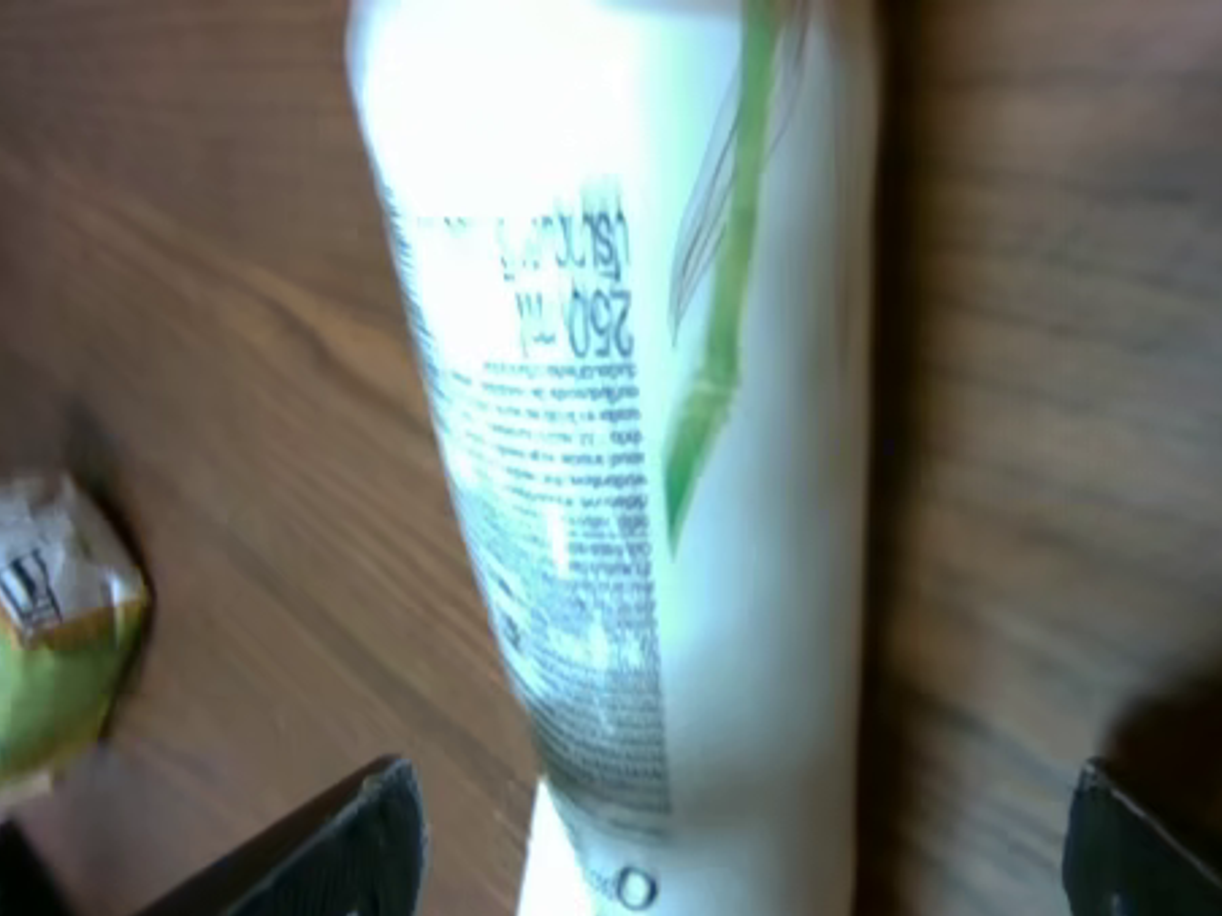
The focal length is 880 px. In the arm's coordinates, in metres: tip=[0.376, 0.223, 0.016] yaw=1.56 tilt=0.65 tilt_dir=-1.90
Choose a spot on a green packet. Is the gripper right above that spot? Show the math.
Green packet: pixel (39, 597)
Spot straight below the gripper: (737, 806)
Error right in the picture: about -0.243 m
Error up in the picture: about -0.033 m (measured in the arm's xy plane; from this camera angle, the point appears above the landing spot)
Picture right, in the arm's axes = (cos(yaw), sin(yaw)) = (cos(1.56), sin(1.56)) = (0.011, 1.000)
Picture up, in the arm's axes = (-sin(yaw), cos(yaw)) = (-1.000, 0.011)
Move = error right * picture right + error up * picture up = -0.243 * (0.011, 1.000) + (-0.033) * (-1.000, 0.011) = (0.030, -0.243) m
Goal = tip + move = (0.376, 0.223) + (0.030, -0.243) = (0.406, -0.020) m
Distance to move = sqrt(0.030^2 + (-0.243)^2) = 0.245 m
Lined up (within 0.02 m)? 0.245 >= 0.02, so no
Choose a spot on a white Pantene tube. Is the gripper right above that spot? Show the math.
White Pantene tube: pixel (624, 139)
Spot straight below the gripper: (737, 806)
Error right in the picture: about -0.001 m
Error up in the picture: about 0.066 m
Picture right, in the arm's axes = (cos(yaw), sin(yaw)) = (cos(1.56), sin(1.56)) = (0.011, 1.000)
Picture up, in the arm's axes = (-sin(yaw), cos(yaw)) = (-1.000, 0.011)
Move = error right * picture right + error up * picture up = -0.001 * (0.011, 1.000) + 0.066 * (-1.000, 0.011) = (-0.066, 0.000) m
Goal = tip + move = (0.376, 0.223) + (-0.066, 0.000) = (0.310, 0.223) m
Distance to move = sqrt((-0.066)^2 + 0.000^2) = 0.066 m
Lined up (within 0.02 m)? 0.066 >= 0.02, so no
